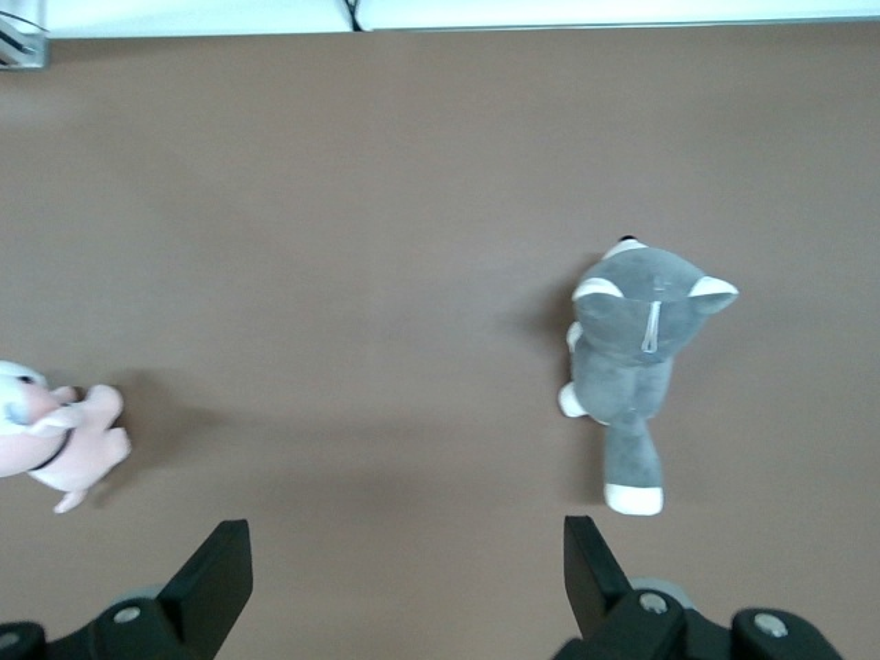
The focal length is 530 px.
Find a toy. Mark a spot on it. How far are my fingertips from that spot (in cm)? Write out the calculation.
Where the fingertips would meet: pixel (408, 526), depth ≈ 16.4 cm
Toy: pixel (59, 439), depth ≈ 53.9 cm
Ahead = object depth − fingertip depth = 53.9 − 16.4 = 37.5 cm
Right of the fingertips ≈ -38.2 cm
Down from the fingertips ≈ 5.0 cm
Total distance = √(ahead² + right² + down²) = √(37.5² + (-38.2)² + 5.0²) = 53.8 cm
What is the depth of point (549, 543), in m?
0.62
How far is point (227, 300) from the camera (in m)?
0.64
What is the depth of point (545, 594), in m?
0.62
